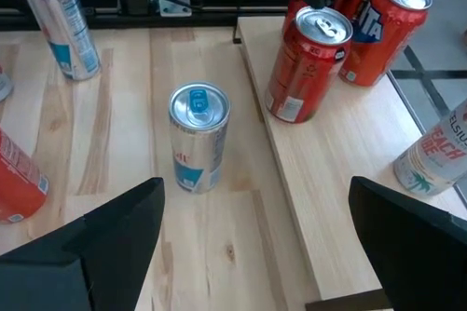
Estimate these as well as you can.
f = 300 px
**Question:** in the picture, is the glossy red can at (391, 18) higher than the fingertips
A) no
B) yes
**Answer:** B

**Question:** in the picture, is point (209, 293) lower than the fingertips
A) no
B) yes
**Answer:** B

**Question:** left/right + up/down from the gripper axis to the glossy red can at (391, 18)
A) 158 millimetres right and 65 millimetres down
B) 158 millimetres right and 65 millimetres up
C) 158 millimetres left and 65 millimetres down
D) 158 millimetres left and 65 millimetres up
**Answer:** B

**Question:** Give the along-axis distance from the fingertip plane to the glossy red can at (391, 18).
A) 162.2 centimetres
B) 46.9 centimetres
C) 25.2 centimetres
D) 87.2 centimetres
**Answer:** C

